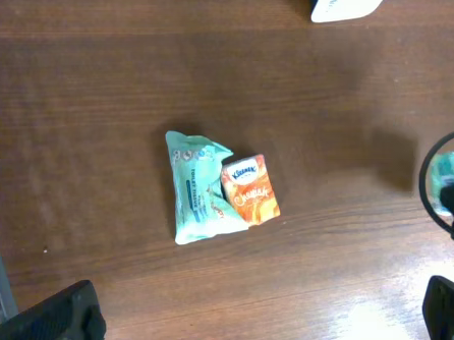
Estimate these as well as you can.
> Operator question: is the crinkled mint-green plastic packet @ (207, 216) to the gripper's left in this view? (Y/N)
Y
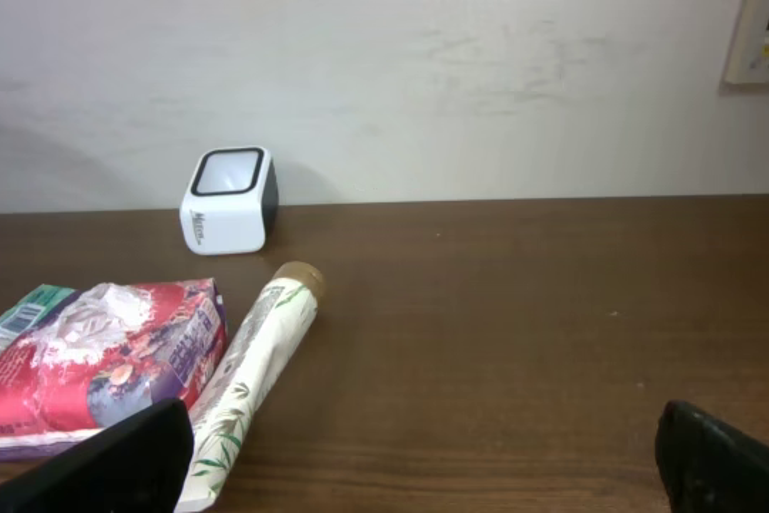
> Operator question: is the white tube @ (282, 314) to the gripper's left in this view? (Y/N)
Y
